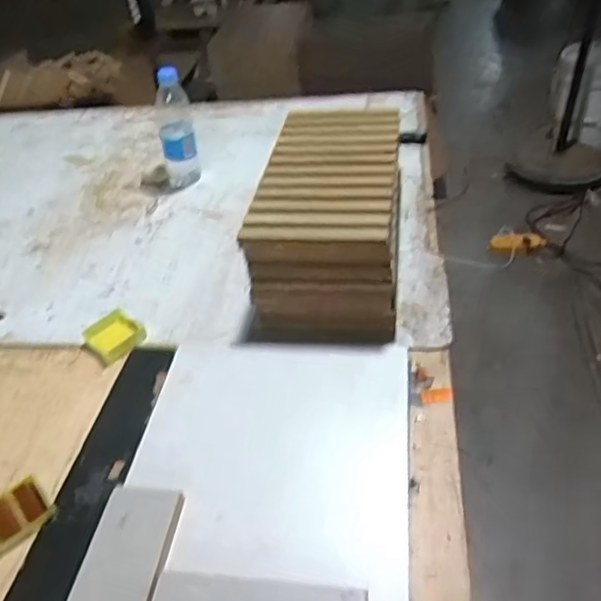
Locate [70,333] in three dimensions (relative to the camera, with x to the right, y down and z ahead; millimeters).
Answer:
(-327, 46, 838)

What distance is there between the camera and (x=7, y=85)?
1.99 meters

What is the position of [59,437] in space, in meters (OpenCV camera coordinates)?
(-0.284, 0.161, 0.693)

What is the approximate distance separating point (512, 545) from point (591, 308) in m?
0.90

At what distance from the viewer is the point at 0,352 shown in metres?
0.82

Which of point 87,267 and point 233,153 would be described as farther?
point 233,153

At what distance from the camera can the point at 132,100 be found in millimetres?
2307

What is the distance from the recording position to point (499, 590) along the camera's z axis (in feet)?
3.86

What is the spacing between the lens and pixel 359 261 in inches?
28.18

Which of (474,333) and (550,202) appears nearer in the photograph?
(474,333)

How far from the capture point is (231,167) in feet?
4.03

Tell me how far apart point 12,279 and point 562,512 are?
1278 millimetres

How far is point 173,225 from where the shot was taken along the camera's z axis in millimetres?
1003

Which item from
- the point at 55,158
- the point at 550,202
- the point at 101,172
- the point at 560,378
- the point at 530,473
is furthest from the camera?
the point at 550,202

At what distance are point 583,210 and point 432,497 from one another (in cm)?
209.2

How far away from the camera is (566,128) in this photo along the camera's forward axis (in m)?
2.56

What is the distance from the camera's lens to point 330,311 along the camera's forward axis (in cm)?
76.6

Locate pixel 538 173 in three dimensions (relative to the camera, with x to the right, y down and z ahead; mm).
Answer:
(985, -526, 2435)

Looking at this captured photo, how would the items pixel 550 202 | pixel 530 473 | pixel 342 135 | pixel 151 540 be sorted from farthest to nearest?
pixel 550 202 > pixel 530 473 > pixel 342 135 > pixel 151 540

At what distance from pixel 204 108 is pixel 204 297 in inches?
26.15

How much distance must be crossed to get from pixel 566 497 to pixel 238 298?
1052 millimetres

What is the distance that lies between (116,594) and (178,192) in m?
0.73

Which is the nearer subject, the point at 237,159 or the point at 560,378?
the point at 237,159
